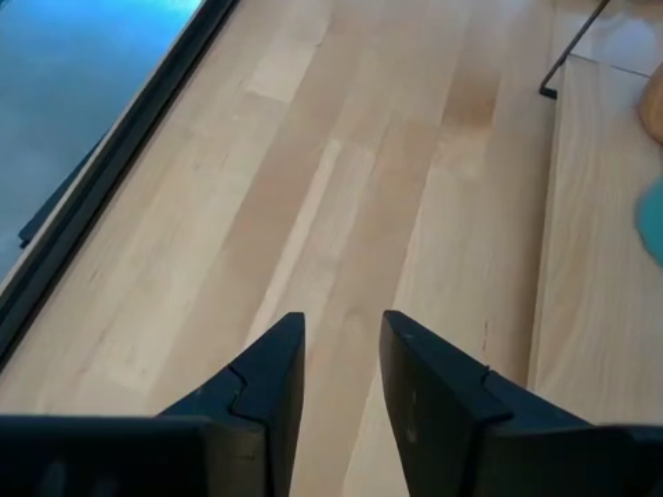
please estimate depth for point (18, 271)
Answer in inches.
11.9

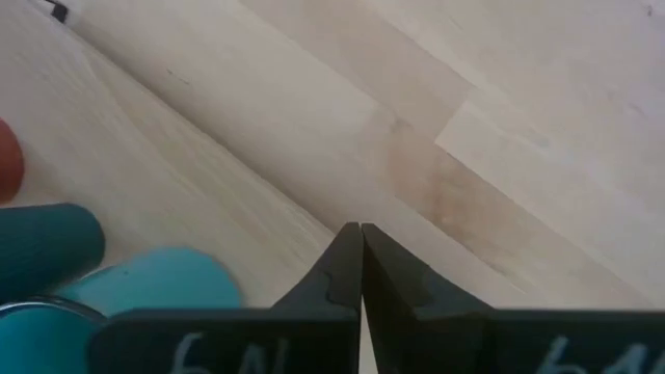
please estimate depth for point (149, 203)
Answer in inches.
9.4

